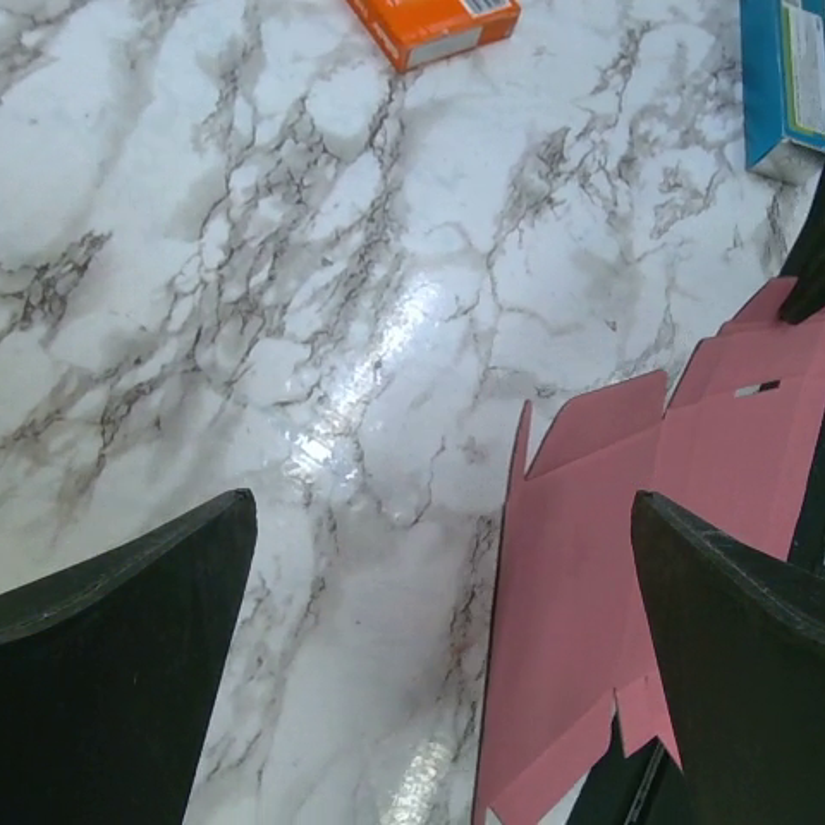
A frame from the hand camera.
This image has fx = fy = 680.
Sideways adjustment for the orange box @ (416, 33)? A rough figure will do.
3 centimeters left

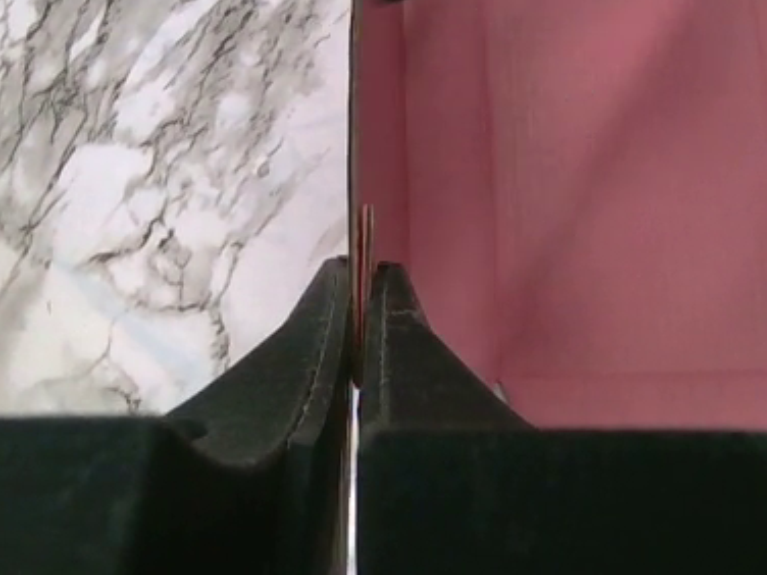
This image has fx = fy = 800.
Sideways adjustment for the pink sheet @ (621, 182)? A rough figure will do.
7 centimeters right

